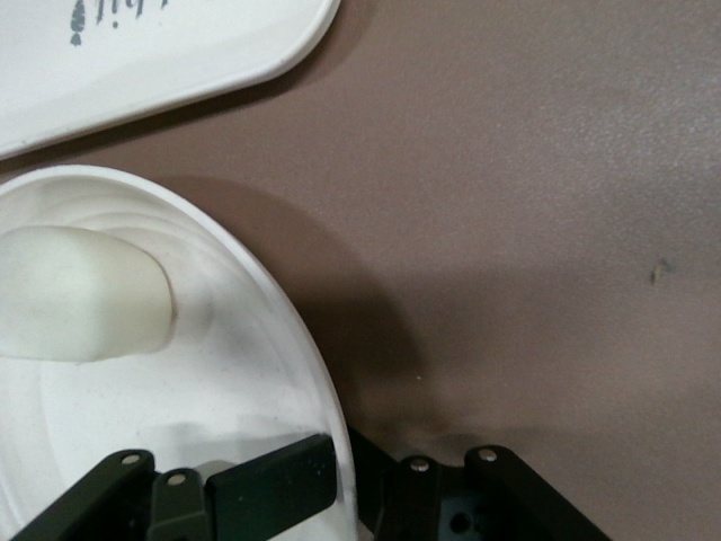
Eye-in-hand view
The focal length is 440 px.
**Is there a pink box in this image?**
No.

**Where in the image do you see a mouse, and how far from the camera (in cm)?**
I can't find the mouse in this picture.

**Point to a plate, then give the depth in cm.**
<260, 373>, 15.0 centimetres

